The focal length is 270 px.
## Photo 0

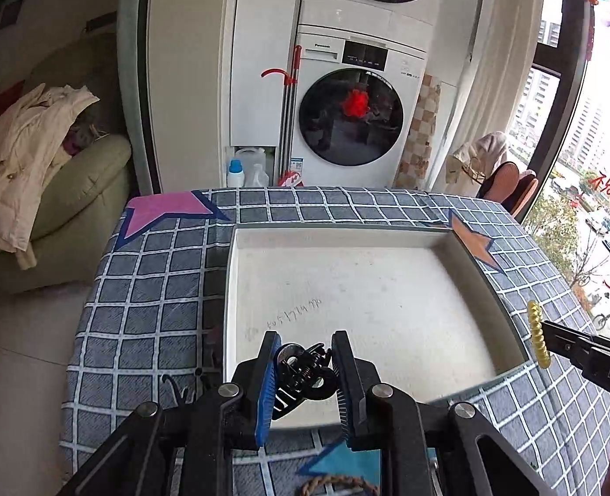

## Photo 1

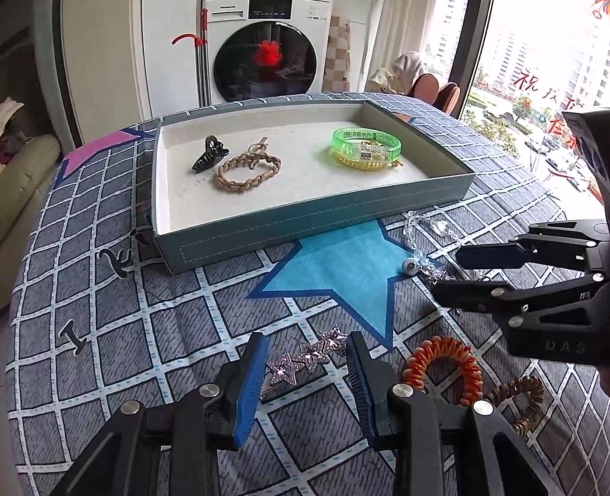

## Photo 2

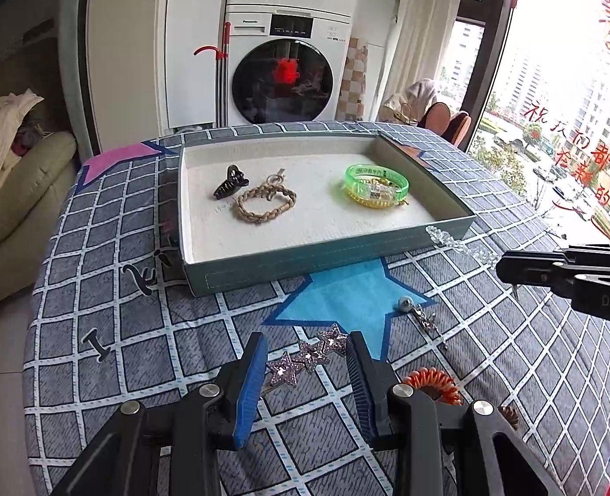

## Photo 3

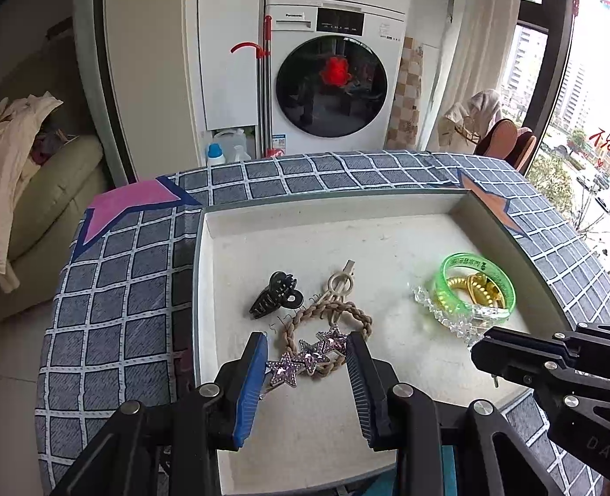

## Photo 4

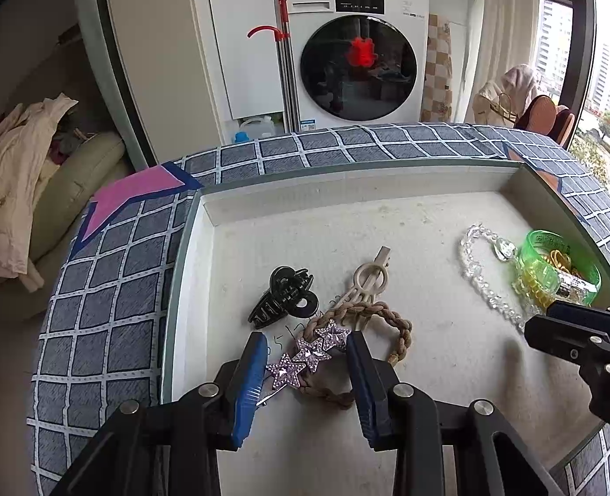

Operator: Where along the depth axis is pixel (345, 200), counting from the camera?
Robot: ~19.7 centimeters.
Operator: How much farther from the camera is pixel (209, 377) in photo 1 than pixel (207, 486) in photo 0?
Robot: 8.4 centimeters.
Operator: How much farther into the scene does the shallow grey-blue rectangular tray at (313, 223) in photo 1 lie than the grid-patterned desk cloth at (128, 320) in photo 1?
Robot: ~4.8 centimeters.
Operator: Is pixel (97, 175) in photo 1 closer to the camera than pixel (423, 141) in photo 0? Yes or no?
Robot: Yes.
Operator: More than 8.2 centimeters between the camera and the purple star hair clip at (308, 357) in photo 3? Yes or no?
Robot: Yes.
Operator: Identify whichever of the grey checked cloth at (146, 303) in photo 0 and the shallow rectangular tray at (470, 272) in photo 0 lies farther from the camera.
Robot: The shallow rectangular tray.
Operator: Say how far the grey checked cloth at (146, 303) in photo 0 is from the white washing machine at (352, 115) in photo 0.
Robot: ~116.0 centimeters.
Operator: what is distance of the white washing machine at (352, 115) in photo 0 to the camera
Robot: ~111.6 centimeters.
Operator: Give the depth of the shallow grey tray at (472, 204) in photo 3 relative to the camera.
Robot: ~26.7 centimeters.
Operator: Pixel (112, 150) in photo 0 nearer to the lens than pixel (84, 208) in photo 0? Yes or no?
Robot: No.
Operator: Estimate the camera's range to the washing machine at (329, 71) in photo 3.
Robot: ~95.8 centimeters.
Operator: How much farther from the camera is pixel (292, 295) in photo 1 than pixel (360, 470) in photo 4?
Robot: 7.4 centimeters.
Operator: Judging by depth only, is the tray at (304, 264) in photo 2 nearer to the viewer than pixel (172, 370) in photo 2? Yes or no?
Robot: No.
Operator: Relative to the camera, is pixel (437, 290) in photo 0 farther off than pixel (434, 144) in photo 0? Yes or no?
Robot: No.
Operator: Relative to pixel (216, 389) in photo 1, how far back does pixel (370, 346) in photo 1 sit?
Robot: ~6.7 centimeters.
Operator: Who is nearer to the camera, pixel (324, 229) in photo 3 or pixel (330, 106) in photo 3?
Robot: Pixel (324, 229) in photo 3.
